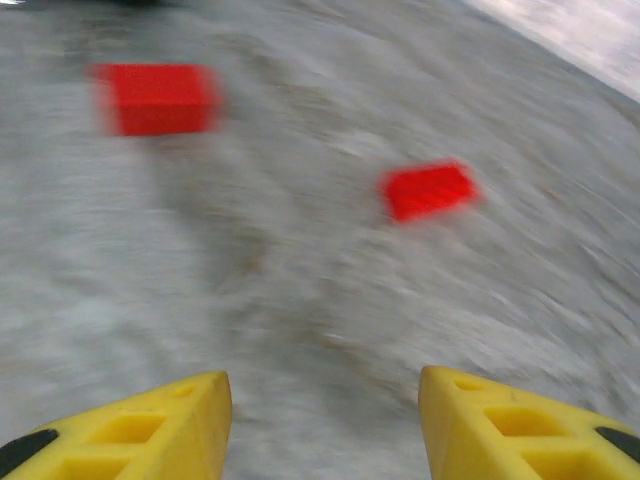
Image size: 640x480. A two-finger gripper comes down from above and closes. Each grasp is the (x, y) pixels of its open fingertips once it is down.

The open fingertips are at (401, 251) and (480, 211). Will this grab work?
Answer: No

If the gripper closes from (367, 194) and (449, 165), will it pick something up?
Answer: Yes

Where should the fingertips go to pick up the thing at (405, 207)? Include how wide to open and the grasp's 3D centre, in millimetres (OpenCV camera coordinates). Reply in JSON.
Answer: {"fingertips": [[408, 164], [437, 228]], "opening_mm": 52, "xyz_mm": [73, -32, 280]}

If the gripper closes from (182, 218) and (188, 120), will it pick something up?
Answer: No

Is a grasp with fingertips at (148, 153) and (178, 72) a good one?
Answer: Yes

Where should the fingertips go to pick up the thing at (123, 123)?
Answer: [[95, 102], [220, 114]]

